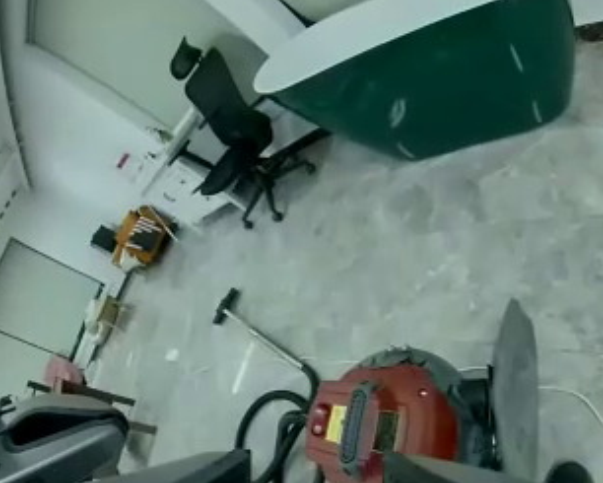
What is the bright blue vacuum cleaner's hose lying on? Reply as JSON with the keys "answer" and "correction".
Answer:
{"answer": "the floor", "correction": "The vacuum cleaner is red, not bright blue."}
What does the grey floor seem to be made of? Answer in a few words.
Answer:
Polished stone or tile
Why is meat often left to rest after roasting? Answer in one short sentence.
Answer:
Resting helps the meat keep its juices when it is sliced.
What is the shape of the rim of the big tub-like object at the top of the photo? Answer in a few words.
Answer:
A long oval
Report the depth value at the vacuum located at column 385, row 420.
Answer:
The camera is 360 millimeters from the vacuum located at column 385, row 420.
